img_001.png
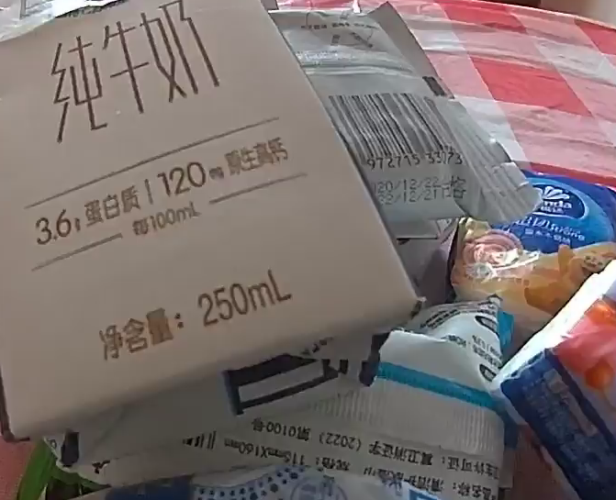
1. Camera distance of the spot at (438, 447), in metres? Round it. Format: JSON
{"answer_m": 0.09}
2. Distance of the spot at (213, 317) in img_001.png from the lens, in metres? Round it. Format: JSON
{"answer_m": 0.06}
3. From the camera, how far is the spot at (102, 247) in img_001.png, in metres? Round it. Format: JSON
{"answer_m": 0.07}
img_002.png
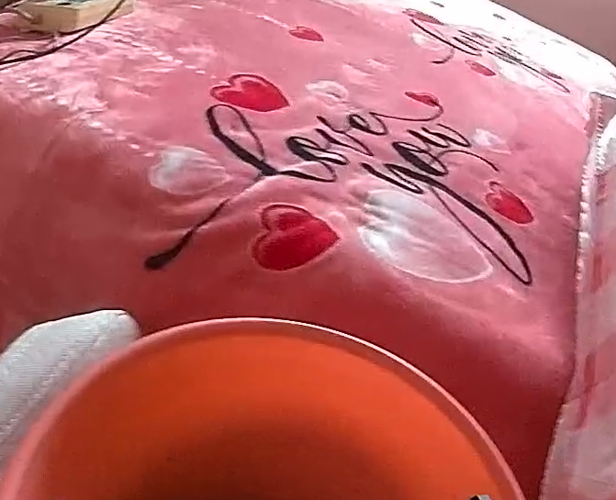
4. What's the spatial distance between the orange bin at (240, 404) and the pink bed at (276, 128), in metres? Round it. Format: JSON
{"answer_m": 0.28}
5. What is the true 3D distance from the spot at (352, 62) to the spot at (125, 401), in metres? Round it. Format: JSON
{"answer_m": 0.57}
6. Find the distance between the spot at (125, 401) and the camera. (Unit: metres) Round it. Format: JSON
{"answer_m": 0.21}
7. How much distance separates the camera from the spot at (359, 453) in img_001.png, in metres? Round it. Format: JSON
{"answer_m": 0.09}
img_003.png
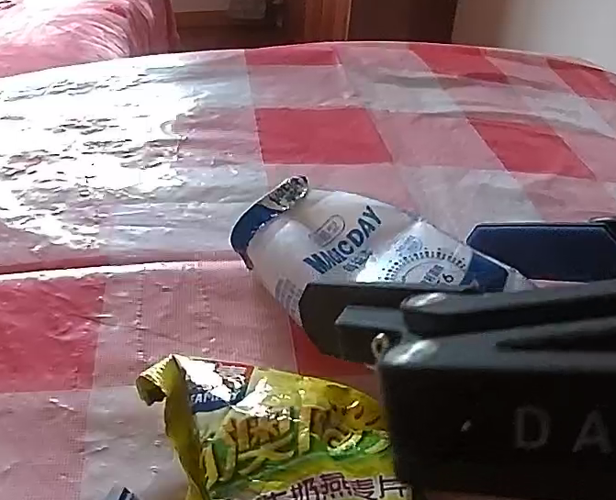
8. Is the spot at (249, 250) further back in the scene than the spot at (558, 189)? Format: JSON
{"answer": false}
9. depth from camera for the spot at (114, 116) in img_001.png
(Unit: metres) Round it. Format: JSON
{"answer_m": 0.08}
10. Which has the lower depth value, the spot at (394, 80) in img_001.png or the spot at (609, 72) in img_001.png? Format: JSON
{"answer": "spot at (394, 80) in img_001.png"}
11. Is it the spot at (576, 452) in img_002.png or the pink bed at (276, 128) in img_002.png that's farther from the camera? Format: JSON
{"answer": "pink bed at (276, 128) in img_002.png"}
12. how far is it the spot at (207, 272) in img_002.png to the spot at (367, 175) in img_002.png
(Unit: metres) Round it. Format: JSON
{"answer_m": 0.17}
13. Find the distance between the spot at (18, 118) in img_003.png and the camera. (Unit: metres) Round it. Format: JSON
{"answer_m": 0.26}
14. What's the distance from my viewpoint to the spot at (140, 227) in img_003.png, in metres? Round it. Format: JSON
{"answer_m": 0.19}
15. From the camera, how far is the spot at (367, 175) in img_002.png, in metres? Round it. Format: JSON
{"answer_m": 0.44}
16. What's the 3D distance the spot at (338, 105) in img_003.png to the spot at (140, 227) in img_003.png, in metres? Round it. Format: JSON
{"answer_m": 0.13}
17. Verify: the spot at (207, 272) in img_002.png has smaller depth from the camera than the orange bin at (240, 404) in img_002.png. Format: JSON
{"answer": false}
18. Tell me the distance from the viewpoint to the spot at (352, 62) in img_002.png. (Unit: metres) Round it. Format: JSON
{"answer_m": 0.68}
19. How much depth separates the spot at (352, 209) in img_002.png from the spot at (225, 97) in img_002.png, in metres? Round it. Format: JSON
{"answer_m": 0.13}
